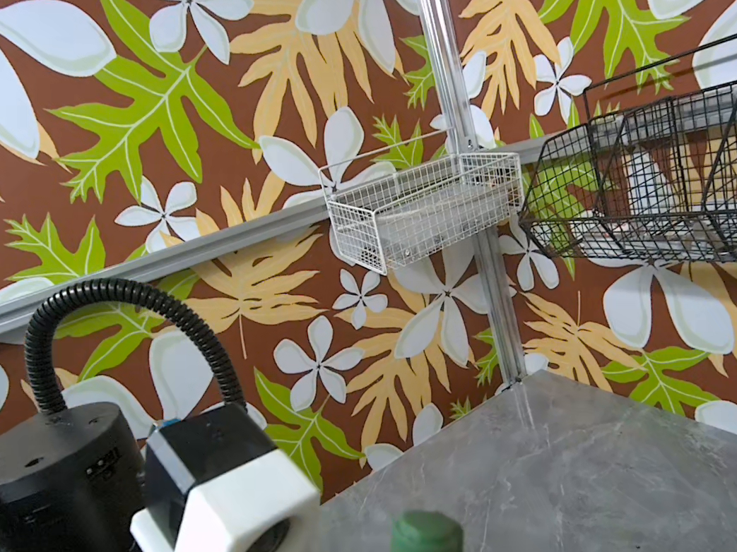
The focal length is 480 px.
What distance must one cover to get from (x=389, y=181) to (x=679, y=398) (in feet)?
1.732

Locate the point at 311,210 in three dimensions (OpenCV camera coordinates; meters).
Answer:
(-0.080, -0.087, 0.731)

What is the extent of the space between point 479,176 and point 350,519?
0.548 m

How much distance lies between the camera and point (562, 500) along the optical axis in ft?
1.837

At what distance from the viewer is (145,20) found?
650 millimetres

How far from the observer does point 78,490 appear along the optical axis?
0.607ft

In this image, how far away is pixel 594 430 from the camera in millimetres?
666

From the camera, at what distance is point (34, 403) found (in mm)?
619

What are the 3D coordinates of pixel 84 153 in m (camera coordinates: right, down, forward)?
(-0.341, -0.135, 0.629)

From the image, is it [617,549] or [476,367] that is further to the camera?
[476,367]

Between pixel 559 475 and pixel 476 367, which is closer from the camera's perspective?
pixel 559 475

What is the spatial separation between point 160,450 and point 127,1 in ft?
2.153

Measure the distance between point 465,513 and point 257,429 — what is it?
54.3cm

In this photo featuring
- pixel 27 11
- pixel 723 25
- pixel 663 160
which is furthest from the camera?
pixel 27 11

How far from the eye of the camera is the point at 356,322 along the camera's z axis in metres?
0.799

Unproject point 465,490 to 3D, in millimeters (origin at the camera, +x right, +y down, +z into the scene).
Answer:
(140, 285, 643)

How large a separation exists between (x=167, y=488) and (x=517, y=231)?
772mm

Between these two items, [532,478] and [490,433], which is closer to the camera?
[532,478]

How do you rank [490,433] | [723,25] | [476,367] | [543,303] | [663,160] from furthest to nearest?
[476,367] → [543,303] → [490,433] → [663,160] → [723,25]

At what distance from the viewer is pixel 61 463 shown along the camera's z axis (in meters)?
0.183

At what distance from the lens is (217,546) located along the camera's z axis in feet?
0.391

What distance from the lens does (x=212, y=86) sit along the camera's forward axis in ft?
2.253

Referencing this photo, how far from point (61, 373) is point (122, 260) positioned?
0.155m
